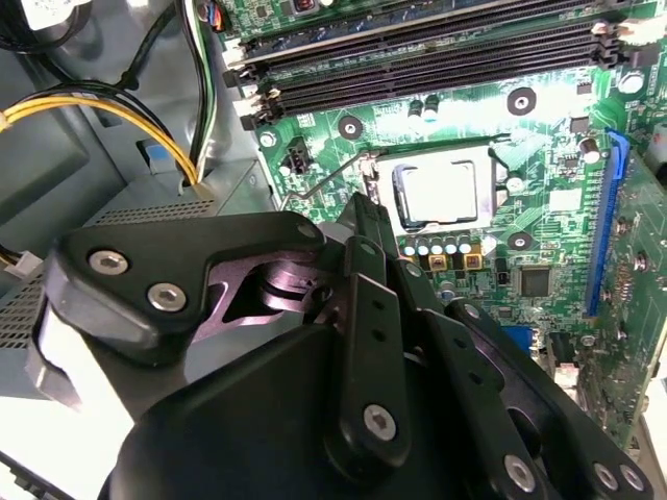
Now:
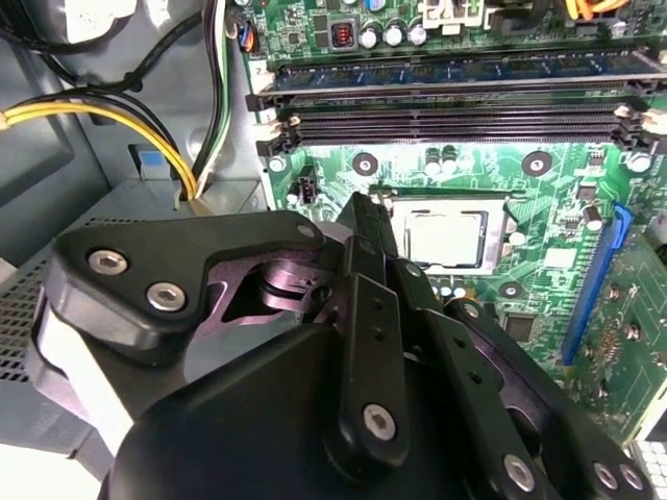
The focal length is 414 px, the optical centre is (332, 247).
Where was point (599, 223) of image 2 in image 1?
[596, 154]
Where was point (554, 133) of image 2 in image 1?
[533, 65]
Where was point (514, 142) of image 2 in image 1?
[493, 80]
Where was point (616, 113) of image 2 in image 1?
[593, 31]
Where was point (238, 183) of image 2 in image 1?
[236, 165]
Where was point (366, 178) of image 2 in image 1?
[353, 142]
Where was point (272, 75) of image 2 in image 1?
[242, 48]
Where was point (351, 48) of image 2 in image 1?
[313, 10]
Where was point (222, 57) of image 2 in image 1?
[199, 40]
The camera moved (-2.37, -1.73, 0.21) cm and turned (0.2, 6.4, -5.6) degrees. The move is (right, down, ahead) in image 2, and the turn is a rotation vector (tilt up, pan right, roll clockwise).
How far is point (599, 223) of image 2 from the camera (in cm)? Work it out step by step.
Same point in image 1: (596, 154)
Lens distortion: small
With the camera's turn undone = (596, 154) rotated by (-0.2, -6.4, 5.6) degrees = (542, 184)
Parallax in x = 542 − 599 = -57 px
Pixels from centre = 542 − 332 = 210 px
Depth = (focal length × move right − pixels from centre × move ahead) / parallax = (414 × (-2.37) − 210 × 0.21) / (-57) = (-981.18 − 44.1) / (-57) = -1025.28 / (-57) = 18.0 cm
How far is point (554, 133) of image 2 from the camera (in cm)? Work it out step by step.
Same point in image 1: (533, 65)
Lens distortion: small
With the camera's turn undone = (533, 65) rotated by (-0.2, -6.4, 5.6) degrees = (494, 93)
Parallax in x = 494 − 554 = -60 px
Pixels from centre = 494 − 332 = 162 px
Depth = (focal length × move right − pixels from centre × move ahead) / parallax = (414 × (-2.37) − 162 × 0.21) / (-60) = (-981.18 − 34.02) / (-60) = -1015.2 / (-60) = 16.9 cm
